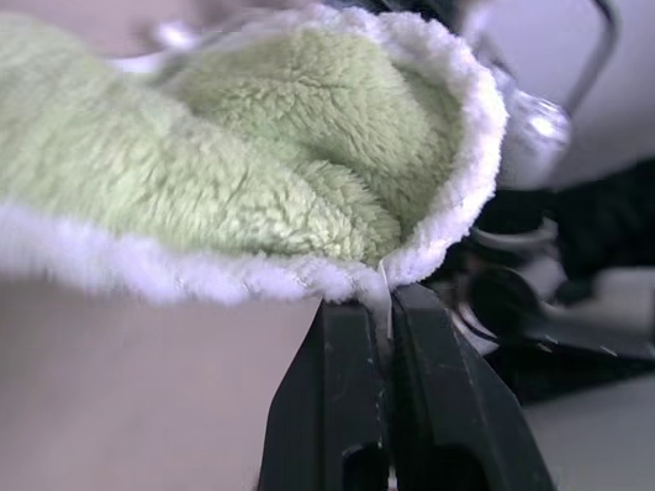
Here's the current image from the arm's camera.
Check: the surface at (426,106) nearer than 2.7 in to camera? no
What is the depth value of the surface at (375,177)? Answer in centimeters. approx. 9.9 cm
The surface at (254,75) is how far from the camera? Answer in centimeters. approx. 10.6 cm
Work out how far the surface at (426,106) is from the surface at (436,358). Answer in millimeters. approx. 56 mm
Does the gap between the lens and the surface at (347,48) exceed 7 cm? yes
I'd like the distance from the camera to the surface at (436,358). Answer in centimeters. approx. 6.8 cm
